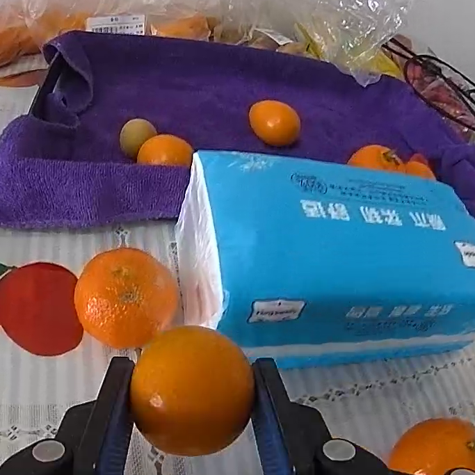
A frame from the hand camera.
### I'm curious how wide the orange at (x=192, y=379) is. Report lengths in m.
0.030 m

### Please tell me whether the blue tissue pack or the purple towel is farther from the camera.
The purple towel

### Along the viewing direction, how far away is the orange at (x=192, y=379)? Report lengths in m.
0.096 m

